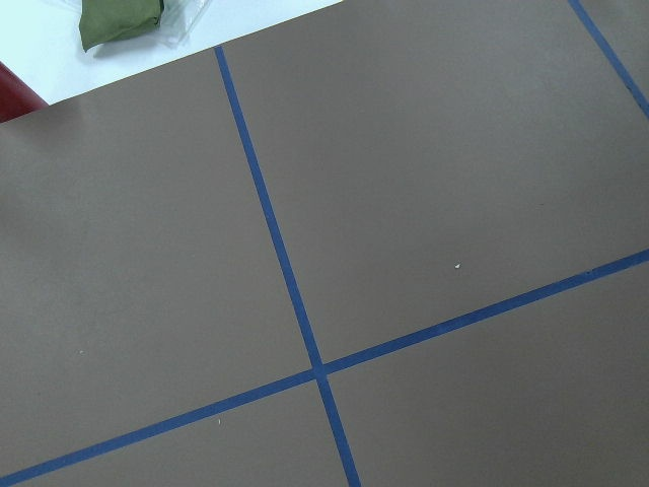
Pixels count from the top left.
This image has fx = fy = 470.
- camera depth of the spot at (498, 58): 51.6 cm.
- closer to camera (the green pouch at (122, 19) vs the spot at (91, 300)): The spot at (91, 300).
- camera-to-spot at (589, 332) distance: 41.7 cm.
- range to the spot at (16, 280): 49.6 cm.
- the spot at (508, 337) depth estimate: 42.3 cm.
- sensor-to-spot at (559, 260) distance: 44.0 cm.
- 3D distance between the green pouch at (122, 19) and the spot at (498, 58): 53.0 cm.
